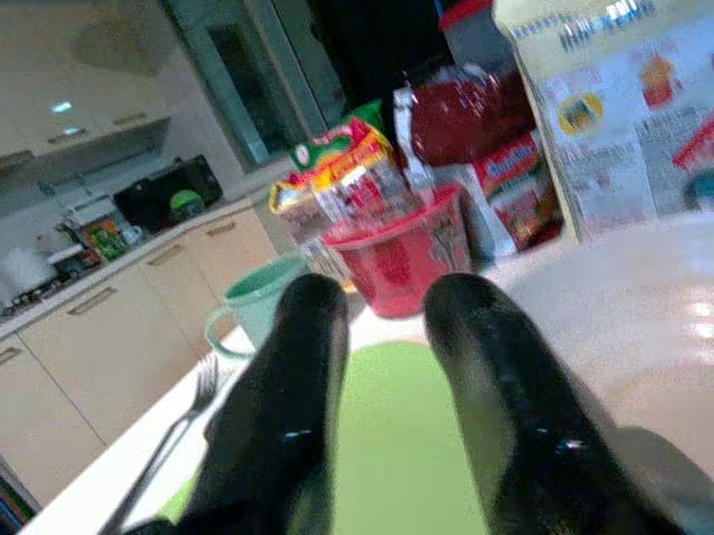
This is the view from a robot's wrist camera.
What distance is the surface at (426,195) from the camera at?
0.415m
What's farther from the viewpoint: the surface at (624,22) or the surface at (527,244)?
the surface at (527,244)
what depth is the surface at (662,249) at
0.230m
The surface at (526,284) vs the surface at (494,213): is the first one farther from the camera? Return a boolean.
false
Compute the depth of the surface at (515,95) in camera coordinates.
0.366m
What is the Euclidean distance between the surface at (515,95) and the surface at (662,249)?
0.190m
